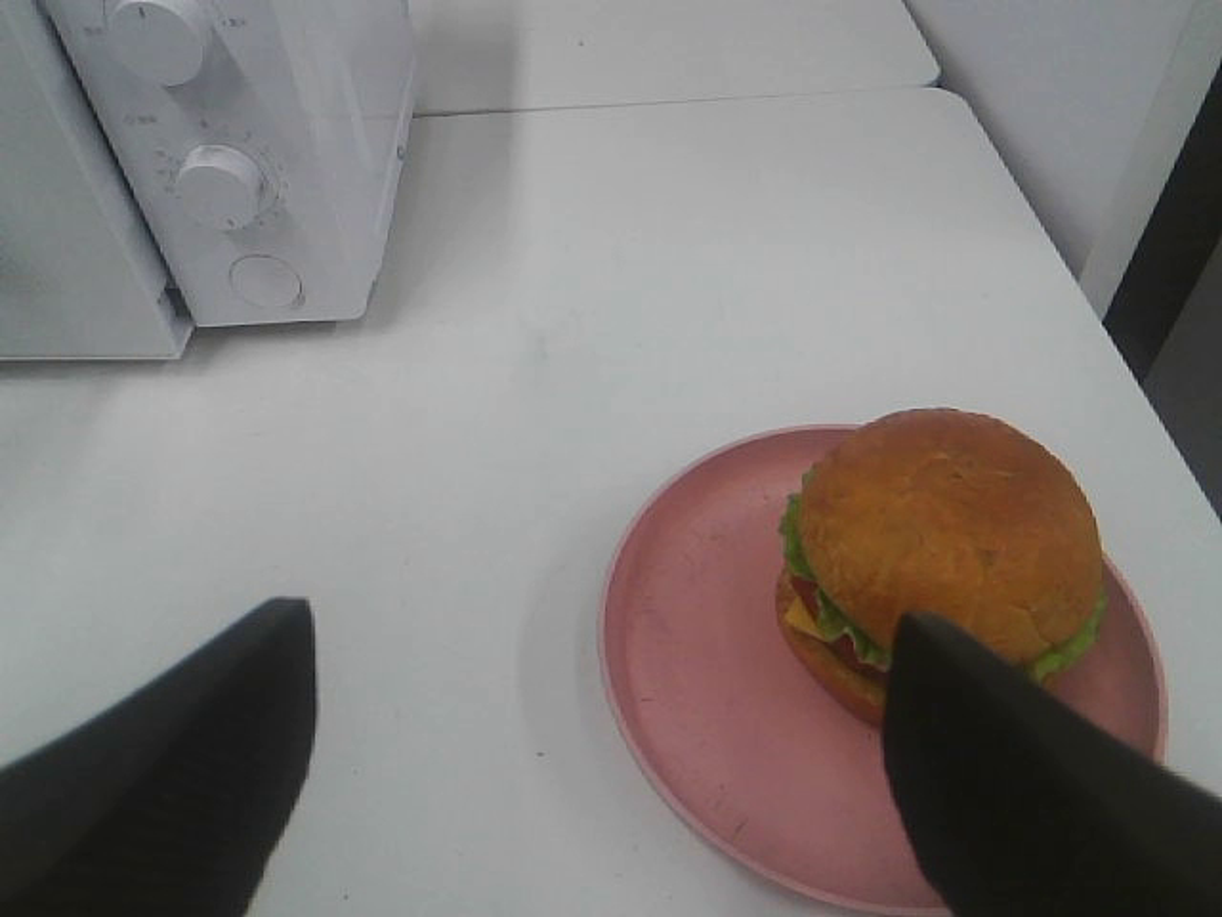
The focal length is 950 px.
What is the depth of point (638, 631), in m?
0.365
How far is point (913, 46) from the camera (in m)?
0.690
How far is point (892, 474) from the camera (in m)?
0.305
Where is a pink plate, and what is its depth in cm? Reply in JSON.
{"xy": [707, 669], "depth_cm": 35.5}
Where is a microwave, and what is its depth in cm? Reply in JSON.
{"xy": [251, 155], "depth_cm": 44.8}
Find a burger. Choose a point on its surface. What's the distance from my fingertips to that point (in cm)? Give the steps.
Where the fingertips would meet: at (612, 673), depth ≈ 12.0 cm
Burger: at (946, 554), depth ≈ 28.8 cm
Ahead = object depth − fingertip depth = 28.8 − 12.0 = 16.8 cm
Right of the fingertips ≈ 10.0 cm
Down from the fingertips ≈ 0.8 cm
Straight-line distance = √(ahead² + right² + down²) = √(16.8² + 10.0² + 0.8²) = 19.6 cm
